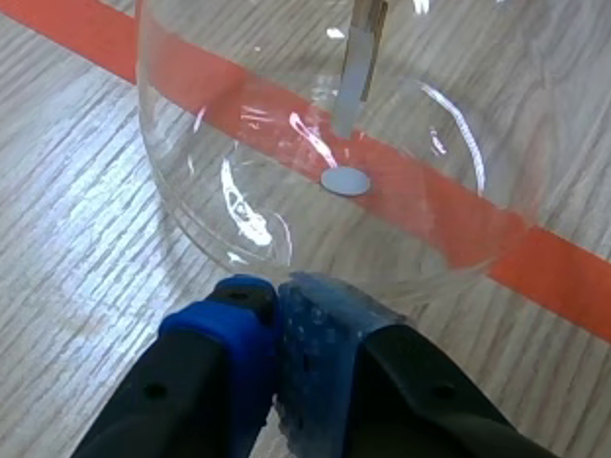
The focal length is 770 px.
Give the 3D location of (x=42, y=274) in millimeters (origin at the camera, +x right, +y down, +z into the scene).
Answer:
(-62, 11, 175)

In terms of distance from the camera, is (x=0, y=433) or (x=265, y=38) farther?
(x=265, y=38)

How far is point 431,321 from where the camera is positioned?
0.179 metres

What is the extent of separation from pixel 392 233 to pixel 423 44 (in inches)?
2.46

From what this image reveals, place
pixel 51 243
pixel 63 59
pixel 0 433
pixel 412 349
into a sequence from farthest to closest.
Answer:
pixel 63 59
pixel 51 243
pixel 0 433
pixel 412 349

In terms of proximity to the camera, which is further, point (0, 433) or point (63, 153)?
point (63, 153)

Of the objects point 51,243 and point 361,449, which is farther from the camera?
point 51,243

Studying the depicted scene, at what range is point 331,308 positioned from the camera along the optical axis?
0.423 ft

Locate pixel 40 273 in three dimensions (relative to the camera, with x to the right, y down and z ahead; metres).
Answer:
(-0.062, 0.010, 0.176)

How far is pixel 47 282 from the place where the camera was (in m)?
0.174

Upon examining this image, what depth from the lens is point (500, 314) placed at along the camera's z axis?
18.2cm

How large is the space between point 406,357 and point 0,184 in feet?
0.393

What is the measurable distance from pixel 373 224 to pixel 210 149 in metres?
0.045

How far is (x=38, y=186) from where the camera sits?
0.188 m

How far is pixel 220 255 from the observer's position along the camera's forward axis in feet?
0.596

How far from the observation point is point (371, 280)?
18.2 cm

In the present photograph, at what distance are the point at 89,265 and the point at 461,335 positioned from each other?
0.286 feet

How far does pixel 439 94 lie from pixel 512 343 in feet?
0.232

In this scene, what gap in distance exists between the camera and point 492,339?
0.178 meters

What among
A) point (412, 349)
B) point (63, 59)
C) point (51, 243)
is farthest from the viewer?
point (63, 59)

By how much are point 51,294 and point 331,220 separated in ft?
0.226

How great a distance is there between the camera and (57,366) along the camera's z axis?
0.539 ft

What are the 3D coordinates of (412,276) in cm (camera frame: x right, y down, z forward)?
(2.4, 1.1, 18.4)
